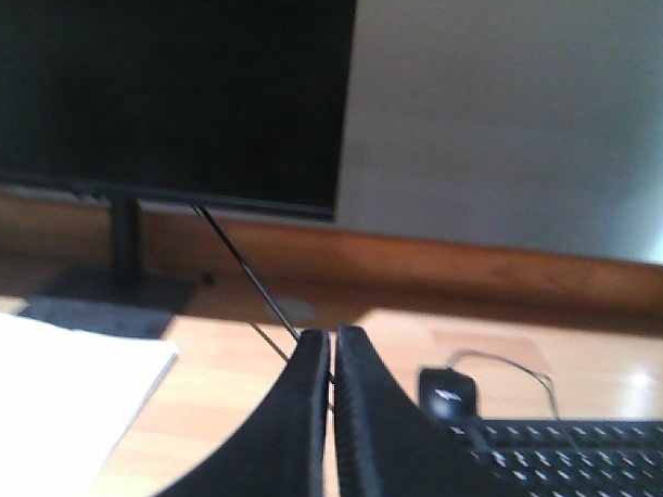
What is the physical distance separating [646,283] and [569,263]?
12.8 centimetres

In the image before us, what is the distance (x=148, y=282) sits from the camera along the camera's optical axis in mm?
731

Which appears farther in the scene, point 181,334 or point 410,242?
point 410,242

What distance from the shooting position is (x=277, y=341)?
0.648 m

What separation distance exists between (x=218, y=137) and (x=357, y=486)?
0.528 meters

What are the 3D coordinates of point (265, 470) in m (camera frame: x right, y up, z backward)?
(-0.008, -0.027, -0.067)

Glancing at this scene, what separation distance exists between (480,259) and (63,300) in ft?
1.885

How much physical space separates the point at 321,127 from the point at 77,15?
0.263m

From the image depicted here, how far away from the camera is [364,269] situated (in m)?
0.810

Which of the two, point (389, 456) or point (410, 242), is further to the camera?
point (410, 242)

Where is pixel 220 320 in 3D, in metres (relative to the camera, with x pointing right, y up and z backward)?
(-0.139, -0.091, -0.676)

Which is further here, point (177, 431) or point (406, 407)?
point (177, 431)

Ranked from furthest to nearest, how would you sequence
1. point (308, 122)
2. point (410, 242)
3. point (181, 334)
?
point (410, 242) → point (181, 334) → point (308, 122)

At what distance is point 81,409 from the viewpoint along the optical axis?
490 millimetres

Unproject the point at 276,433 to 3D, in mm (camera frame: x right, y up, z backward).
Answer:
(-8, -26, -76)

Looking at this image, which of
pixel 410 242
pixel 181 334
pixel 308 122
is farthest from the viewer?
pixel 410 242

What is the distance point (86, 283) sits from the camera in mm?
708

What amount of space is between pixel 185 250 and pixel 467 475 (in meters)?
0.761

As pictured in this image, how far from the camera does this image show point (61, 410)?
0.485 meters

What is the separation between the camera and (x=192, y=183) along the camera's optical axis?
1.885 ft

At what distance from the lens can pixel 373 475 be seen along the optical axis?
66 millimetres

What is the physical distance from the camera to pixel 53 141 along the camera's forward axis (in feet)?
1.841

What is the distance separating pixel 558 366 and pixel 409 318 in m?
0.194
